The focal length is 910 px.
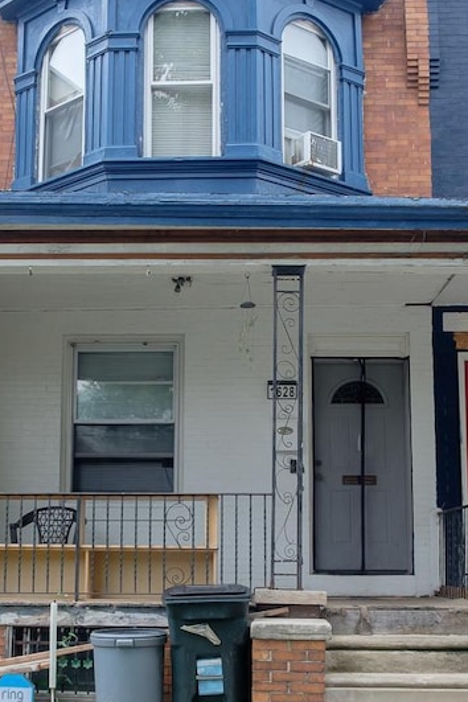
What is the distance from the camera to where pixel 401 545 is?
355 inches

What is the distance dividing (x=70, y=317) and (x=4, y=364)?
818mm

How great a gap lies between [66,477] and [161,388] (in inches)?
52.2

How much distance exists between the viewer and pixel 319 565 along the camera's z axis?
29.2 ft

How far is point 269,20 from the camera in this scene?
1004 centimetres

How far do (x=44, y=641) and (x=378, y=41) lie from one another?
25.0 ft

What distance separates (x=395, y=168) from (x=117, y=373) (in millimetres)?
3853

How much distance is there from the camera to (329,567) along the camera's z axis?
891cm

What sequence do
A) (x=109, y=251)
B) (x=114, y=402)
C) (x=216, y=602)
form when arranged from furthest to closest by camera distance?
(x=114, y=402), (x=109, y=251), (x=216, y=602)

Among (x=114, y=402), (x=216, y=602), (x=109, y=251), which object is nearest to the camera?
(x=216, y=602)

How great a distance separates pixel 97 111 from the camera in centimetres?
979

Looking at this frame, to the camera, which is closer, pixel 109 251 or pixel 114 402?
pixel 109 251

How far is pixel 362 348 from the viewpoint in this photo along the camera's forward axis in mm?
9423

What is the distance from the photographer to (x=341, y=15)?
34.9 feet

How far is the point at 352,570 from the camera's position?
350 inches

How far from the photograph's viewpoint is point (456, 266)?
772cm

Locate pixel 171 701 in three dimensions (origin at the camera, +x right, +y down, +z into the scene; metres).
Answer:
(-0.48, 2.68, 6.68)

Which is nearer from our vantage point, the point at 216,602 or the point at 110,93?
the point at 216,602

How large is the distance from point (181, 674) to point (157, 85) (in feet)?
20.7

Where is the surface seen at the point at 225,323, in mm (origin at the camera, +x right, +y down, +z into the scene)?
(-88, -269, 9241)

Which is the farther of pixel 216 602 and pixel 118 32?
pixel 118 32

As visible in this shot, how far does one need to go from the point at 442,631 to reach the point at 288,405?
8.98ft

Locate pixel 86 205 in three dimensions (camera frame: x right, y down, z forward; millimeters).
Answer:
(-1164, -1133, 7308)
